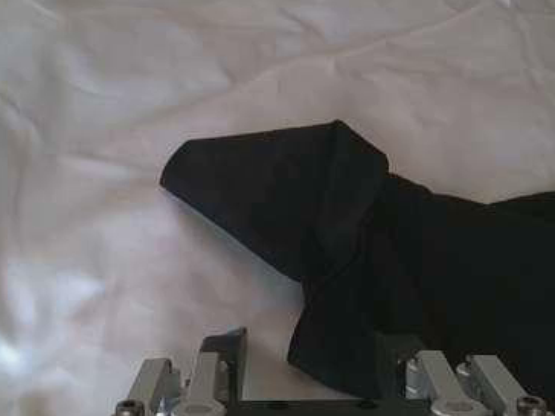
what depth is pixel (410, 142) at About 13.9 inches.
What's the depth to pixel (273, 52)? About 17.6 inches from the camera.
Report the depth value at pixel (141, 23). I'd say 15.9 inches.
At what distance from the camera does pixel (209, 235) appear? 10.3 inches.
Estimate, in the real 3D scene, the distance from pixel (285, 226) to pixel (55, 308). The distance is about 3.8 inches.
